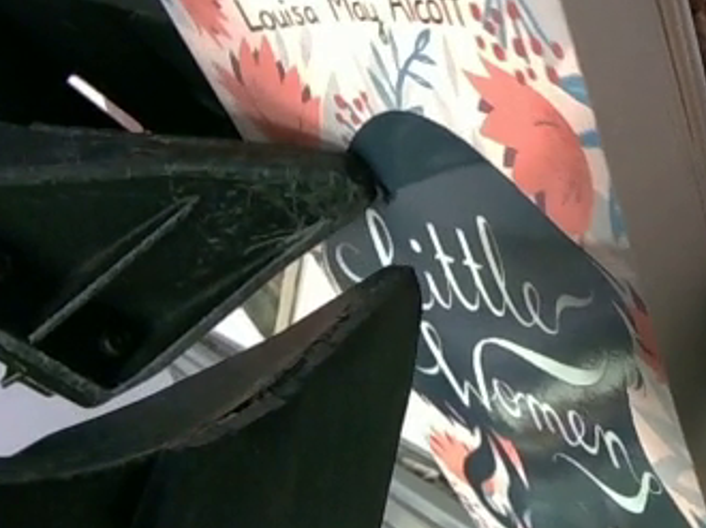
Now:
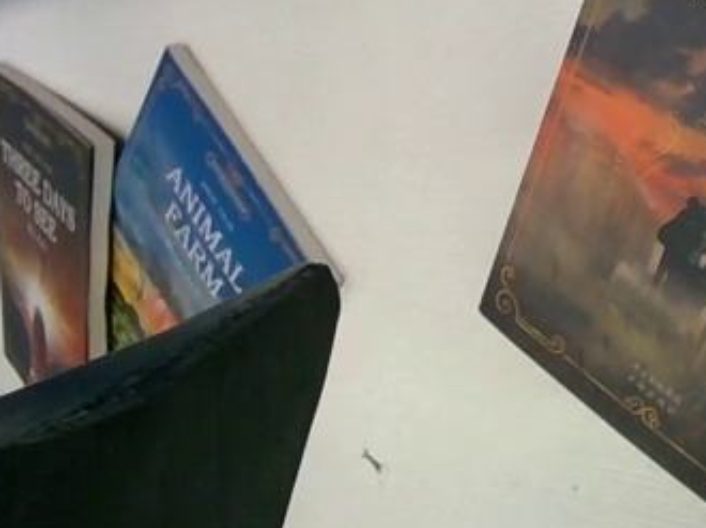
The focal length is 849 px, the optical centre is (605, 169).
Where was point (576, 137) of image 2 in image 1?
out of view
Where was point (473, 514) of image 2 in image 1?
hidden
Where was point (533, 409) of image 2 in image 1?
hidden
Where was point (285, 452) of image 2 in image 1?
on the gripper
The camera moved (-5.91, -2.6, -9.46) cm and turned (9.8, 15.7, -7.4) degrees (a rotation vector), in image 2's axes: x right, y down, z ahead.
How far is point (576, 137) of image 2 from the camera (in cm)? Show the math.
Same point in image 1: out of view, so can't triangulate
Depth ≈ 25.9 cm
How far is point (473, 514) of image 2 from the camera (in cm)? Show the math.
Same point in image 1: hidden, so can't triangulate
Depth ≈ 34.6 cm
